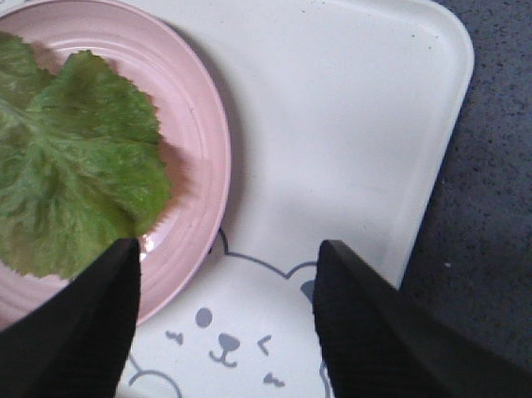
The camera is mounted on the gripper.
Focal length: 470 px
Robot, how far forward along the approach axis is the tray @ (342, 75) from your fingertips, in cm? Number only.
15.6

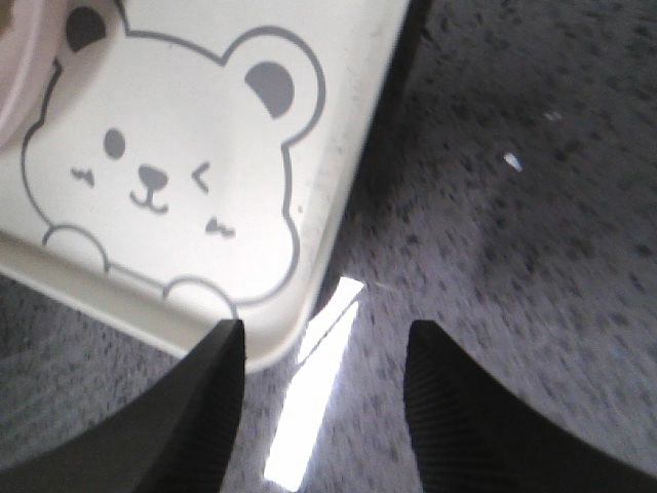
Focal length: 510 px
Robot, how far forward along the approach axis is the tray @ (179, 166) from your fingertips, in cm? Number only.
6.6

